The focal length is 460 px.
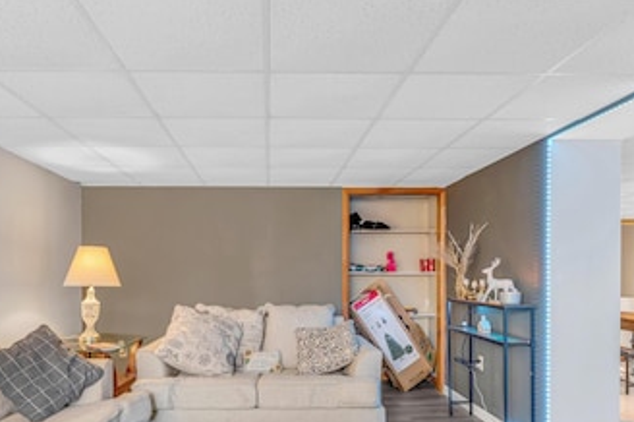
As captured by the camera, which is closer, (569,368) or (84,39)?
(84,39)

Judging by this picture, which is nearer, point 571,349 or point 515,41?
point 515,41

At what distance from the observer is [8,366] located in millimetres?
2449

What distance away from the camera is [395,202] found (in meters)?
5.71

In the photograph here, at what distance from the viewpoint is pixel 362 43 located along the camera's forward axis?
2059 mm

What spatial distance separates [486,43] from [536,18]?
0.21 metres

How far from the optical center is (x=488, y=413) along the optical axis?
3.96 meters

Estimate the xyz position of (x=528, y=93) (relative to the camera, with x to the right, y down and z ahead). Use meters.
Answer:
(1.10, -0.58, 2.68)

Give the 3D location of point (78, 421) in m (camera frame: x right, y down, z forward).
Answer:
(-1.28, 1.12, 2.24)

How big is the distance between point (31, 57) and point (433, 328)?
4662mm

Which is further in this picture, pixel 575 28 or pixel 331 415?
pixel 331 415

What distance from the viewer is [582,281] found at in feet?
11.2

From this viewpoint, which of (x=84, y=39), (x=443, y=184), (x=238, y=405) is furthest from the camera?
(x=443, y=184)

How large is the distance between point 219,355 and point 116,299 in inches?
78.3

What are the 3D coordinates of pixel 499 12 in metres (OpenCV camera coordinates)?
(0.65, -0.69, 1.88)

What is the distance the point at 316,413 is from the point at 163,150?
2.28 metres

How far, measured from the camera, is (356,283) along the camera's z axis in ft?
17.8

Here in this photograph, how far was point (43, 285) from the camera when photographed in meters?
3.98

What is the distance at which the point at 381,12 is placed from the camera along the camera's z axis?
1.85 metres

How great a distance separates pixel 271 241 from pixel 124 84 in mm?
2972

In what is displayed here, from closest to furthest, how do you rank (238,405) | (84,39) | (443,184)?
1. (84,39)
2. (238,405)
3. (443,184)

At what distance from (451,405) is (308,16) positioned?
11.6 ft

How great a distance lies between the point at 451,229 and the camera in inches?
204
